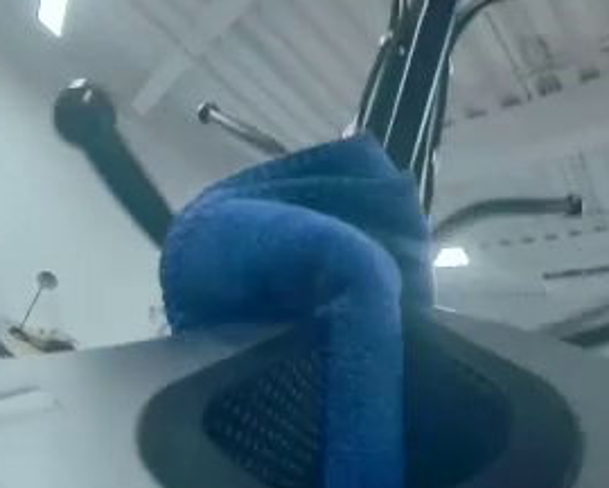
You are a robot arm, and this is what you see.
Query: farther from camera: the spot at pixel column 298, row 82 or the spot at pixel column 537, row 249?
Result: the spot at pixel column 537, row 249
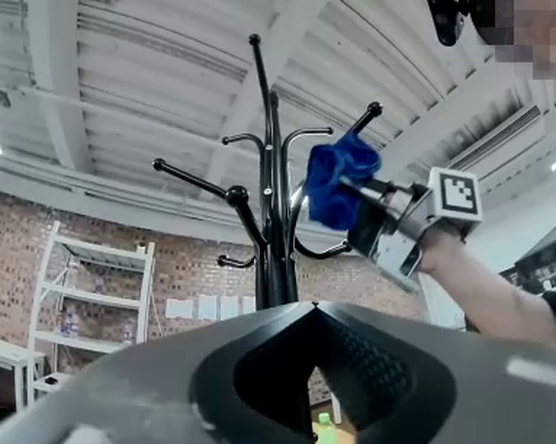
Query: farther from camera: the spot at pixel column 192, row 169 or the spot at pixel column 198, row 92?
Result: the spot at pixel column 192, row 169
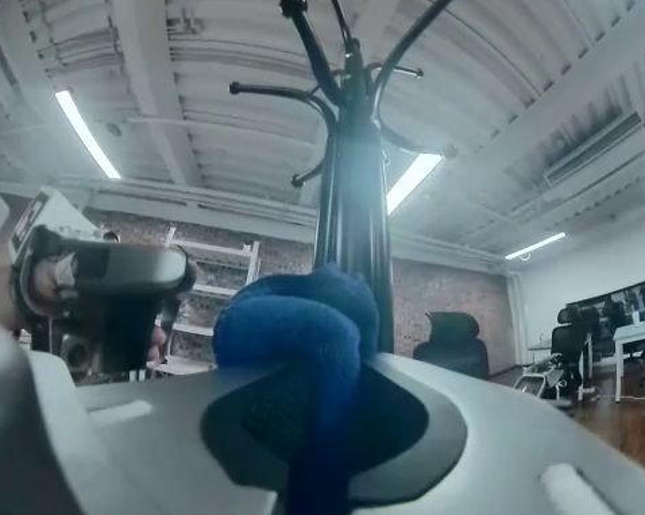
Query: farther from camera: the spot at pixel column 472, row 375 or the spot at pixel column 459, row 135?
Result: the spot at pixel column 459, row 135
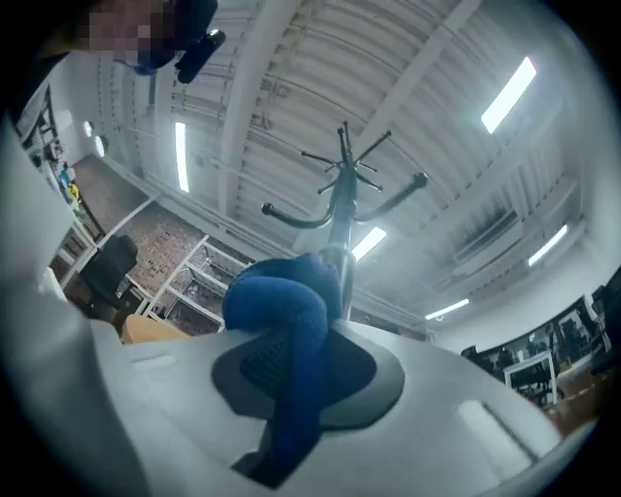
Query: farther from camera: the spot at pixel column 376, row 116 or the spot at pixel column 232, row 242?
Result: the spot at pixel column 232, row 242
